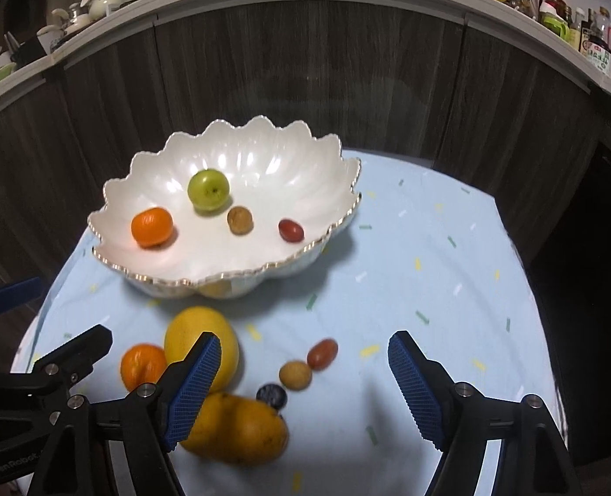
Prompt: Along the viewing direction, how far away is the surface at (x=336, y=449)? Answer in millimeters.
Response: The depth is 142 millimeters.

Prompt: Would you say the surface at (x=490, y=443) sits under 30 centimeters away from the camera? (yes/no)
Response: Yes.

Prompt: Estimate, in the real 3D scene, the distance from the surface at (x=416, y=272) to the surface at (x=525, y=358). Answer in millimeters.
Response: Around 142 millimeters, point to point.

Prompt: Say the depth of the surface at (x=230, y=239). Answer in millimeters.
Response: Its depth is about 269 millimeters.

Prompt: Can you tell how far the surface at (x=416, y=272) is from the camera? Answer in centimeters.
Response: Somewhere near 24.7 centimeters.

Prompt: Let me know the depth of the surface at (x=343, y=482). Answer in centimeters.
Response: Roughly 12.5 centimeters.

